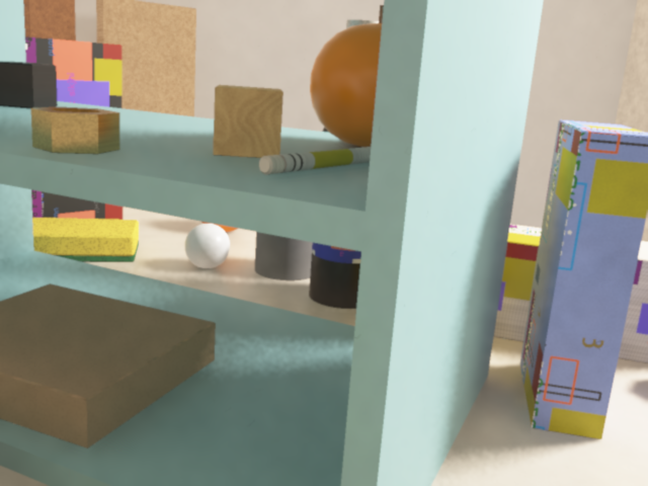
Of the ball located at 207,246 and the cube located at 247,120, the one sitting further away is the ball.
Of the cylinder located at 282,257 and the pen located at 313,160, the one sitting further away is the cylinder.
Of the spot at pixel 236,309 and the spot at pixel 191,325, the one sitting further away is the spot at pixel 236,309.
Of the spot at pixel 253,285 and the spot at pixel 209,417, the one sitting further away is the spot at pixel 253,285.
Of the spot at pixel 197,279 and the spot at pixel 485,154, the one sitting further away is the spot at pixel 197,279.
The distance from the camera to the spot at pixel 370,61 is 0.345 m.
